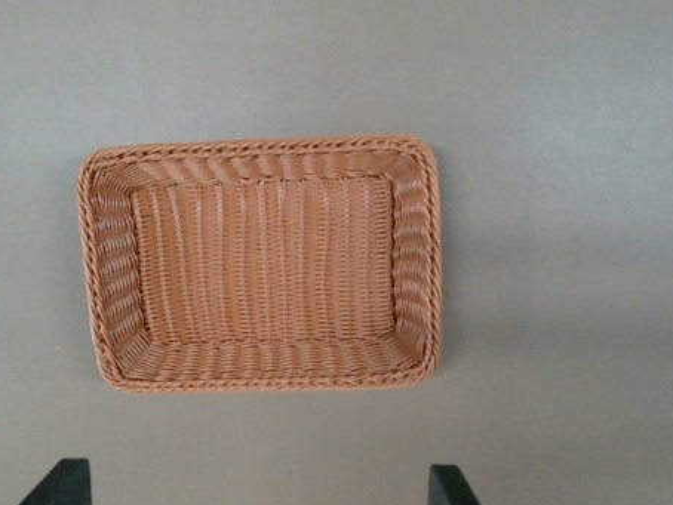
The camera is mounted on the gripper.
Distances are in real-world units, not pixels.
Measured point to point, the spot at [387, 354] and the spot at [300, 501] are 209 mm apart.
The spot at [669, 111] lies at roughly 615 mm from the camera.
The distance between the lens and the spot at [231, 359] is 600 mm.
